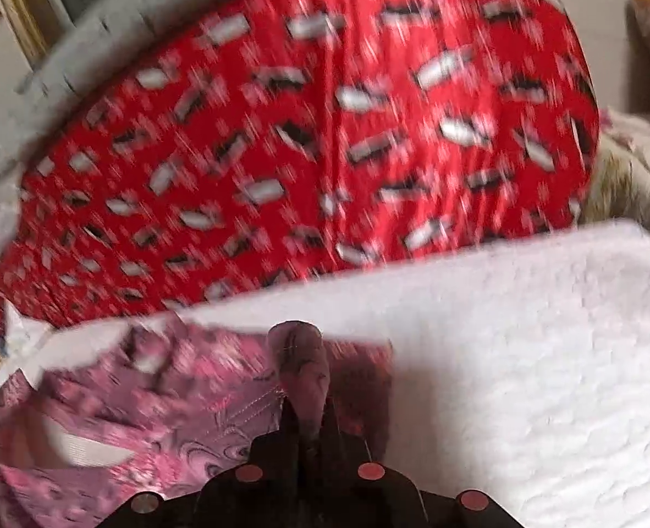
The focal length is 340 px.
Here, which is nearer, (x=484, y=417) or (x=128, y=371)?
(x=484, y=417)

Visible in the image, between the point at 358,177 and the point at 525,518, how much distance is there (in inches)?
11.44

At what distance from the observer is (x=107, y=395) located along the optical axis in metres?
0.239

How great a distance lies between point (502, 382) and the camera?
16.9 cm

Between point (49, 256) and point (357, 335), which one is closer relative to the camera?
point (357, 335)

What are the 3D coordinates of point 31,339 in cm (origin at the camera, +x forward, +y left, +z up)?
(47.5, 59.2, -12.7)

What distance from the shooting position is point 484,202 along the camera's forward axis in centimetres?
30.2

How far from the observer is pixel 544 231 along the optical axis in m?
0.304

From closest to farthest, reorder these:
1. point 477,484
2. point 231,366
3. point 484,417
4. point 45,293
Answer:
point 477,484 → point 484,417 → point 231,366 → point 45,293

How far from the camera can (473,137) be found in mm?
268

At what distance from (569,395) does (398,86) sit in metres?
0.257

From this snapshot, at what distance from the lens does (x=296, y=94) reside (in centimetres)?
26.7

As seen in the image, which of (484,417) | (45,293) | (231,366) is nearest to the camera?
(484,417)

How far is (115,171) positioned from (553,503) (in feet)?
1.526

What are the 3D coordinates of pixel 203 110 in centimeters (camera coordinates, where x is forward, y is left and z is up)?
(27.9, 11.0, 14.8)

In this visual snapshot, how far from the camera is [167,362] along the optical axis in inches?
10.00

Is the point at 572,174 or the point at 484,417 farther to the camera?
the point at 572,174

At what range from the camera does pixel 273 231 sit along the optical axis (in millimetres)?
353

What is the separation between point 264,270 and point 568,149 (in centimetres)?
35.7

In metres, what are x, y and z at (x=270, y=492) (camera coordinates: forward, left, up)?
(0.063, 0.012, -0.051)

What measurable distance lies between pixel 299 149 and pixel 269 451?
268mm

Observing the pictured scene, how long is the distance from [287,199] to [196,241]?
0.123 m

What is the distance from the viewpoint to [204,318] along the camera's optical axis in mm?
339
